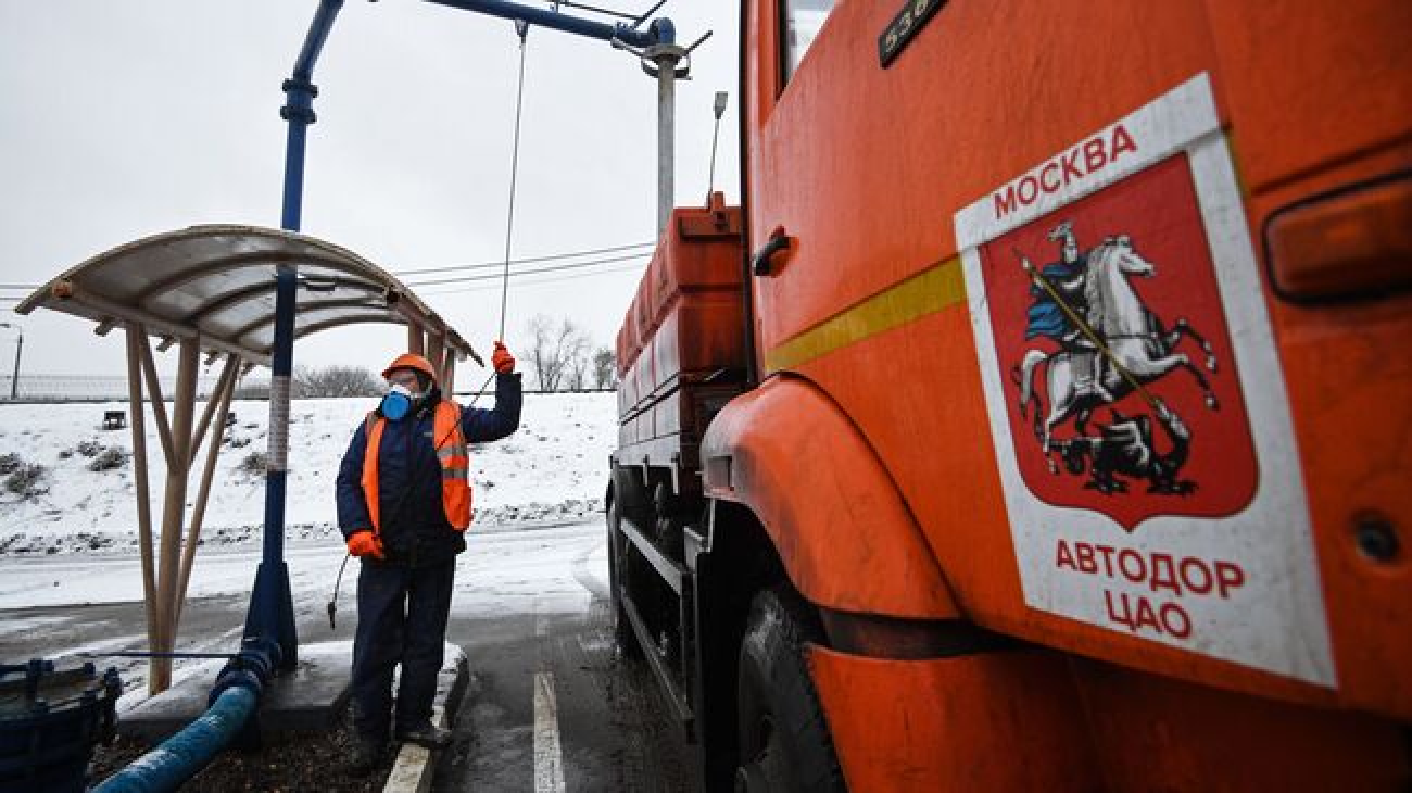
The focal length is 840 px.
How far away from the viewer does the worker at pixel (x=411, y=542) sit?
That's 3.45 m.
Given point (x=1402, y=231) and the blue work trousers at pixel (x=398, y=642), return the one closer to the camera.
The closer one is point (x=1402, y=231).
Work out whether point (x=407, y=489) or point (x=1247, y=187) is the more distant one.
It would be point (x=407, y=489).
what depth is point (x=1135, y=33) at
1.06 m.
